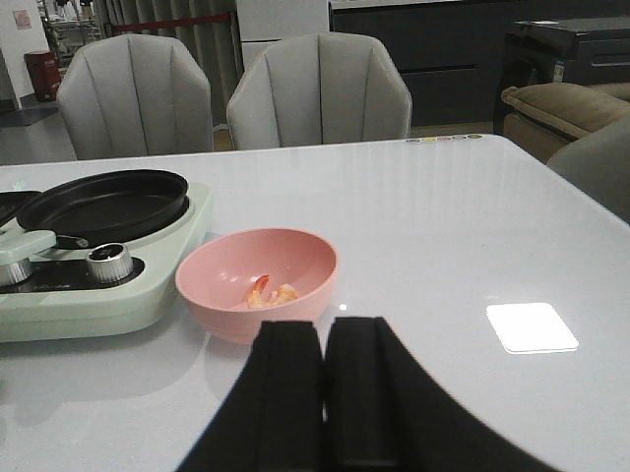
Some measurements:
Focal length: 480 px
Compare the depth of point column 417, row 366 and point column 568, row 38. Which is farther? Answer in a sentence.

Comparing point column 417, row 366 with point column 568, row 38, the object at greater depth is point column 568, row 38.

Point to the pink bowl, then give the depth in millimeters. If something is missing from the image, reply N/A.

column 212, row 276, 429 millimetres

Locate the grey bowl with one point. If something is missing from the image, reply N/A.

N/A

